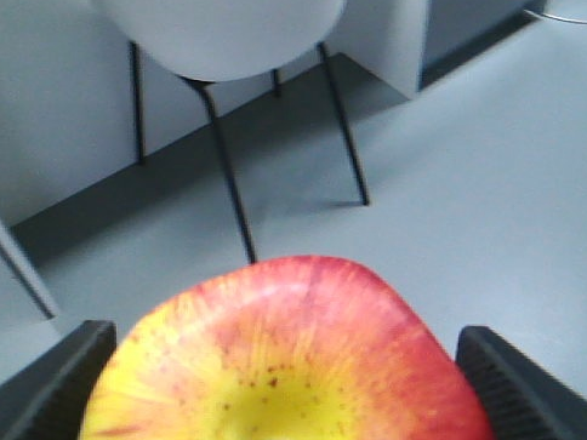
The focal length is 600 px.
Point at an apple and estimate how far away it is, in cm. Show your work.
Position in the image: (284, 394)
Edge pixels: (93, 391), (473, 391)
Span in pixels = 473 - 93 = 380 px
True span ≈ 6.4 cm
Distance = focal length × true span / span in pixels = 600 × 6.4 / 380 = 10.1 cm
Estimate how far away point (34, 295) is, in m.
1.30
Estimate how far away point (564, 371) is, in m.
1.23
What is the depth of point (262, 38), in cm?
106.3
